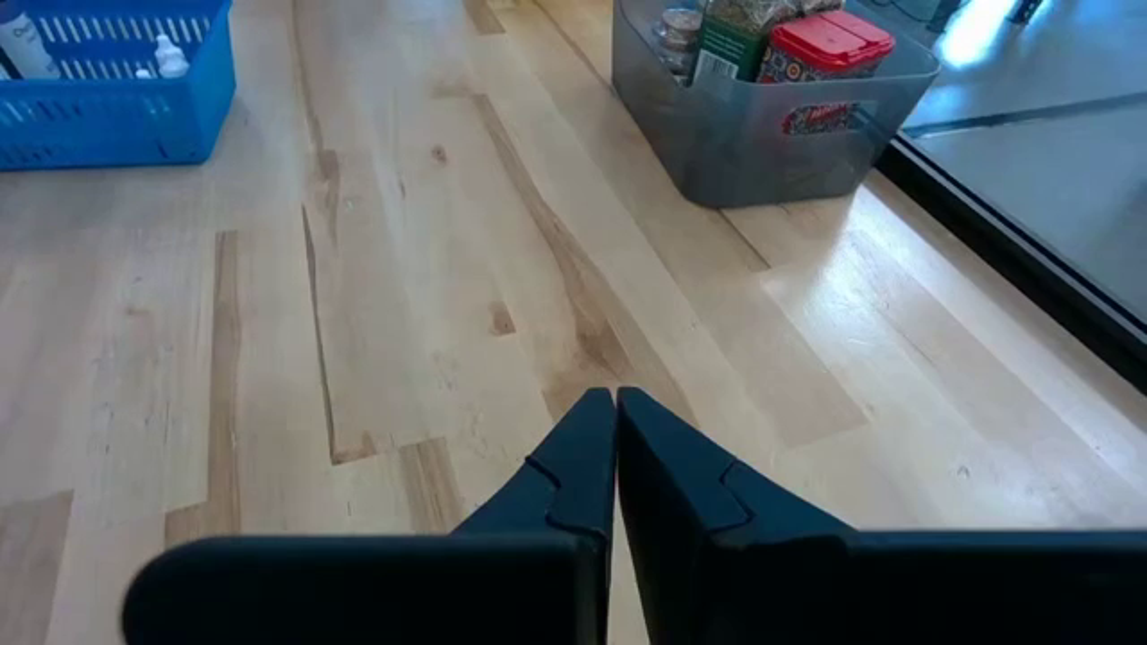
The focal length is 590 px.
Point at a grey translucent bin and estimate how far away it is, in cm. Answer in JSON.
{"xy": [739, 163], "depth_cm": 32.3}
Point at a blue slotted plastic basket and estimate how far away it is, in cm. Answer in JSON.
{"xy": [94, 119], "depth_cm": 30.6}
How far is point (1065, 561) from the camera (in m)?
0.036
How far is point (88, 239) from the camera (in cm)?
29.6
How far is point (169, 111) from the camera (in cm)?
31.1
